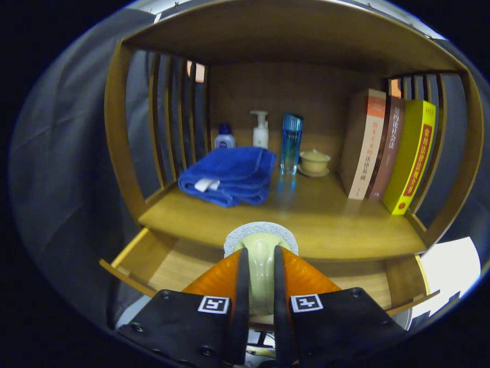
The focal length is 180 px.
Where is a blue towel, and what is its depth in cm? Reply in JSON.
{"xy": [239, 166], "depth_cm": 35.1}
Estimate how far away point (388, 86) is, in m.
0.34
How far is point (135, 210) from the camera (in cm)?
27.4
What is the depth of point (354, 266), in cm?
28.5
